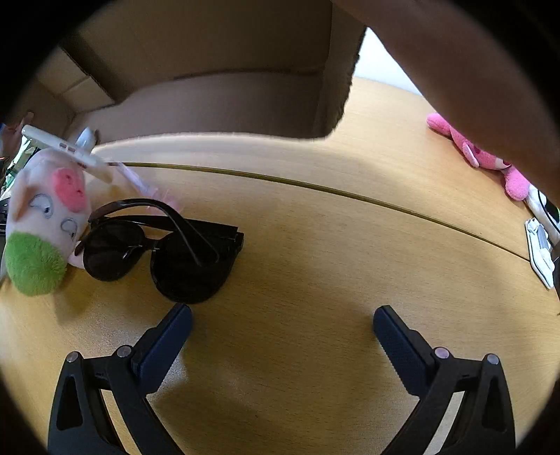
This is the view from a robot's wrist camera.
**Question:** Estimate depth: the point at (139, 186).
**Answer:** 7.1 inches

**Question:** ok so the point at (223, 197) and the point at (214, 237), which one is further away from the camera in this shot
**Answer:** The point at (223, 197)

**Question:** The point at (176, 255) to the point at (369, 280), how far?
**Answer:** 4.9 inches

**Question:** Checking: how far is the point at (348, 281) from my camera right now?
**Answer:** 5.0 inches

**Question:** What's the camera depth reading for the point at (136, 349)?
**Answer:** 2.5 inches

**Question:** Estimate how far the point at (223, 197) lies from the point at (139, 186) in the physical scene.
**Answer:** 3.9 inches

